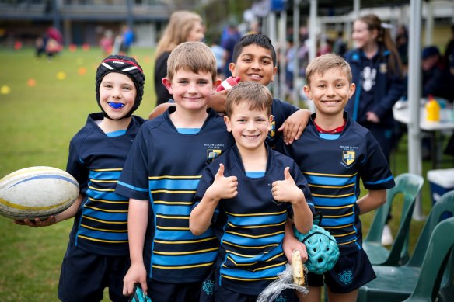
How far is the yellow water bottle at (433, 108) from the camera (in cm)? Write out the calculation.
Opposite edges: (431, 96), (430, 121)
Actual span: about 31.9 cm
Span in the image = sqrt((431 - 430)^2 + (121 - 96)^2) = 25 px
Focal length: about 530 px
Distance = focal length * actual span / span in the image = 530 * 31.9 / 25 = 676.3 cm
